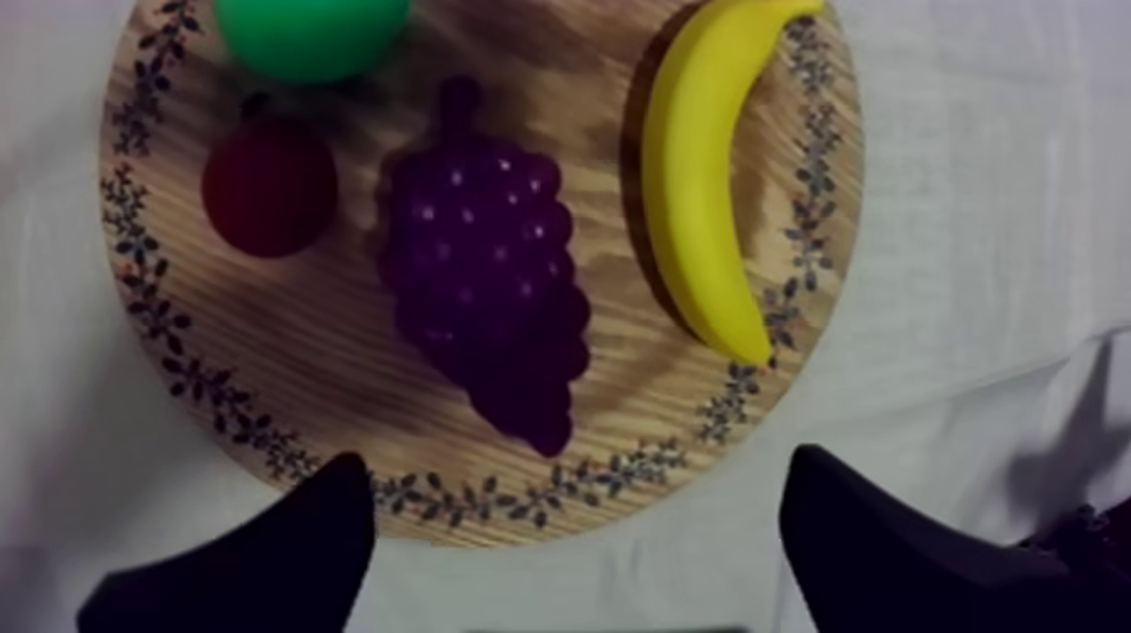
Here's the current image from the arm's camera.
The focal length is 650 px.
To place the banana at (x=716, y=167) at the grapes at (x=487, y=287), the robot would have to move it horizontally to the left in the image.
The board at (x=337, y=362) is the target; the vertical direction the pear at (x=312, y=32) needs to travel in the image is down.
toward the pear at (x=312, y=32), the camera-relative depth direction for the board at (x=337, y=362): closer
